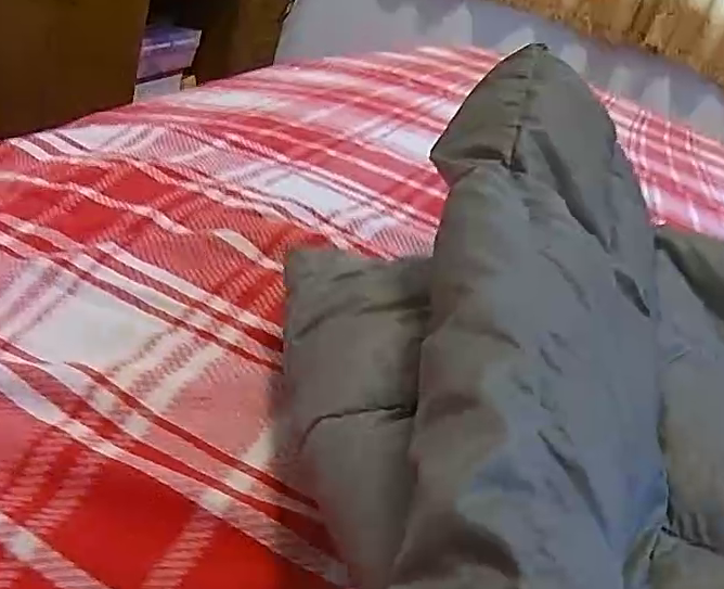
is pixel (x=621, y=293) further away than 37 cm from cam No
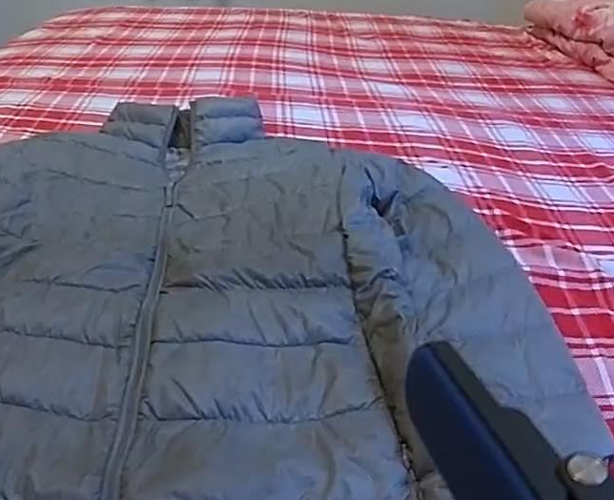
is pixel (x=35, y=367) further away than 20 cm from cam Yes
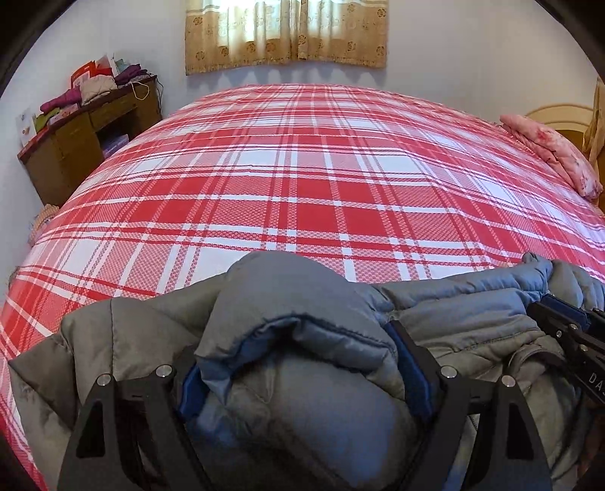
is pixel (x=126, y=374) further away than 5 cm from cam Yes
